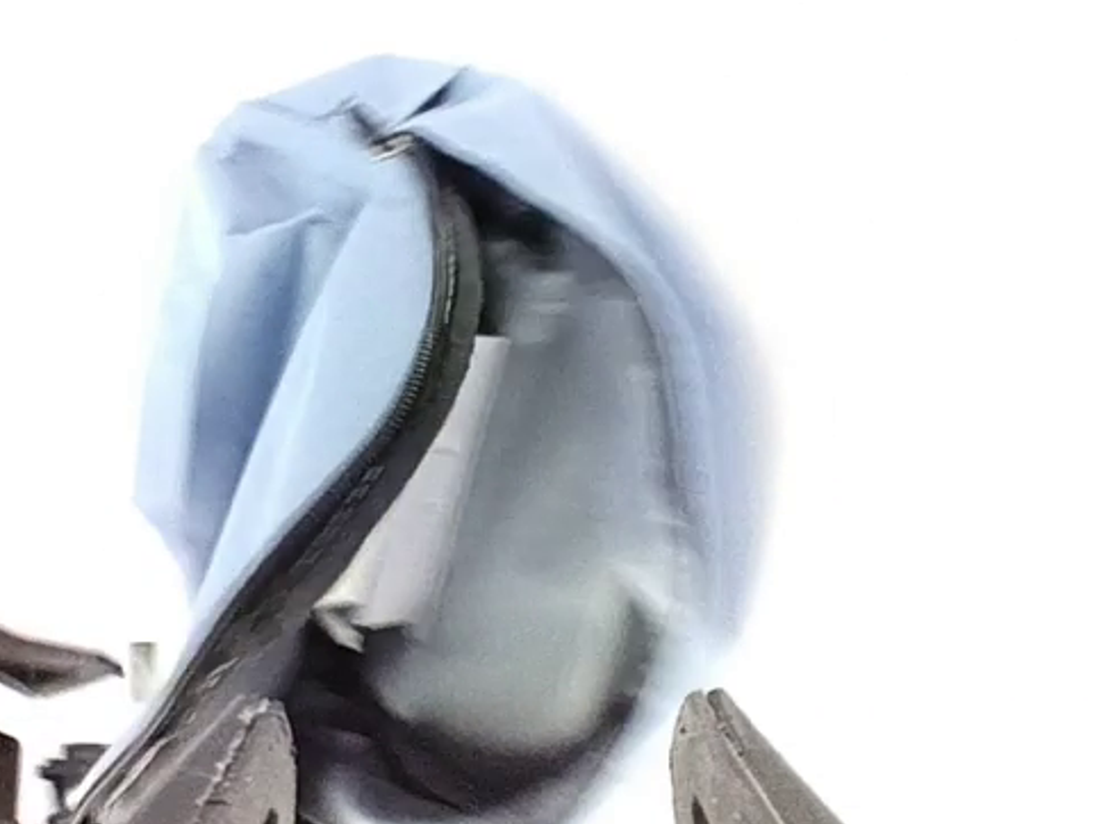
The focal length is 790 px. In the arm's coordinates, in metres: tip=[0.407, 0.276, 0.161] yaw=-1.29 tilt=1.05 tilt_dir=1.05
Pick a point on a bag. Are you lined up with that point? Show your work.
Bag: pixel (447, 479)
Spot straight below the gripper: (930, 580)
Error right in the picture ≈ -0.165 m
Error up in the picture ≈ 0.037 m
Picture right, in the arm's axes = (cos(yaw), sin(yaw)) = (cos(-1.29), sin(-1.29)) = (0.277, -0.961)
Picture up, in the arm's axes = (-sin(yaw), cos(yaw)) = (0.961, 0.277)
Move = error right × picture right + error up × picture up = -0.165 × (0.277, -0.961) + 0.037 × (0.961, 0.277) = (-0.010, 0.169) m
Goal = tip + move = (0.407, 0.276) + (-0.010, 0.169) = (0.397, 0.445) m
Distance to move = √((-0.010)² + 0.169²) = 0.169 m
Lined up (within 0.02 m)? 0.169 ≥ 0.02, so no
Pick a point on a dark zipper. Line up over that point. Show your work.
Dark zipper: pixel (315, 549)
Spot straight below the gripper: (930, 580)
Error right in the picture ≈ -0.141 m
Error up in the picture ≈ 0.014 m
Picture right, in the arm's axes = (cos(yaw), sin(yaw)) = (cos(-1.29), sin(-1.29)) = (0.277, -0.961)
Picture up, in the arm's axes = (-sin(yaw), cos(yaw)) = (0.961, 0.277)
Move = error right × picture right + error up × picture up = -0.141 × (0.277, -0.961) + 0.014 × (0.961, 0.277) = (-0.026, 0.139) m
Goal = tip + move = (0.407, 0.276) + (-0.026, 0.139) = (0.381, 0.415) m
Distance to move = √((-0.026)² + 0.139²) = 0.141 m
Lined up to begin with (within 0.02 m)? 0.141 ≥ 0.02, so no
